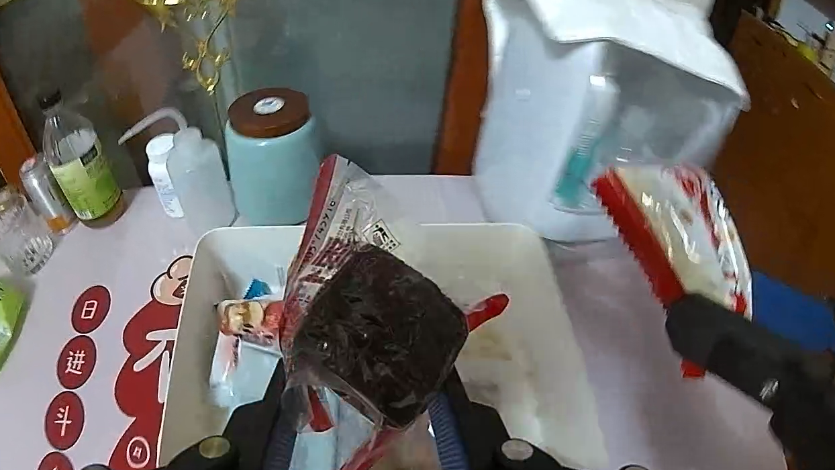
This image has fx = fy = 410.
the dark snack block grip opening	38 millimetres
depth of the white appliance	305 millimetres
